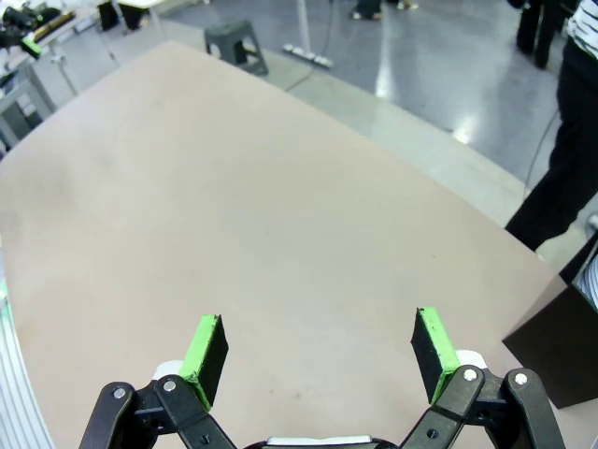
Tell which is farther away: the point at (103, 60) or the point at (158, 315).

point at (103, 60)

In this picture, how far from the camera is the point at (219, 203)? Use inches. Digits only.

17.6

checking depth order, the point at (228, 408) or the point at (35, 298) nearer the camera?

point at (228, 408)

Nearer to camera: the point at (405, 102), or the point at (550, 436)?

point at (550, 436)

